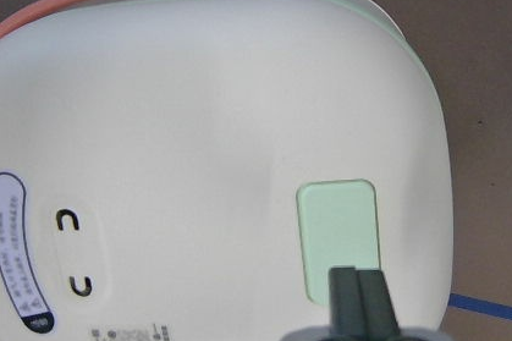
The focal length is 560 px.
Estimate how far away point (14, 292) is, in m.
0.202
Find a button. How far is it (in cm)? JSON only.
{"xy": [337, 209], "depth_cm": 18.4}
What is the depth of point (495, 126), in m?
0.360
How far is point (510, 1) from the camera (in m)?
0.340
